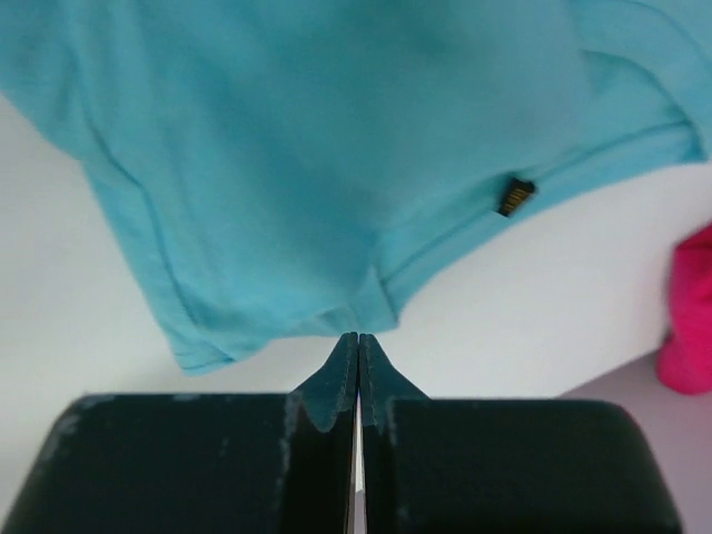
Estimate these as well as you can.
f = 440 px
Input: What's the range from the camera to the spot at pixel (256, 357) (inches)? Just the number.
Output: 8.8
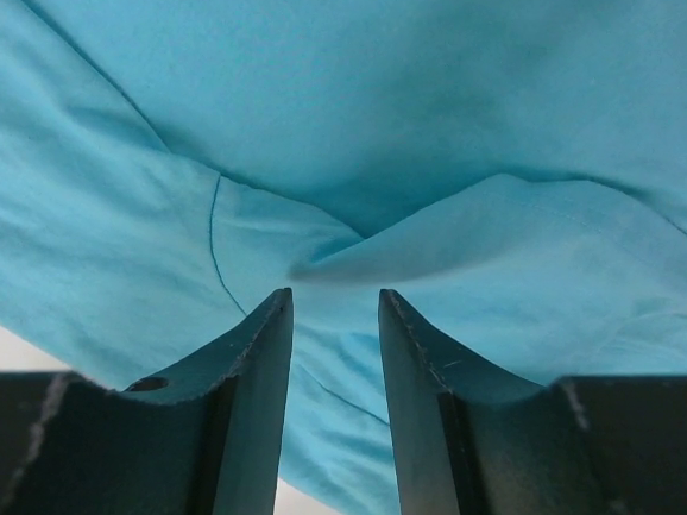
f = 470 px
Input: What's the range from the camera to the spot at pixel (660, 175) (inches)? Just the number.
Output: 6.4
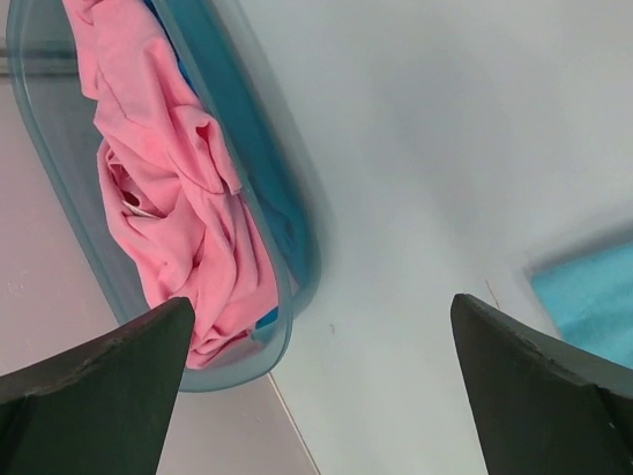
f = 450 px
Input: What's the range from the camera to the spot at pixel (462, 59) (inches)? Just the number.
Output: 9.6
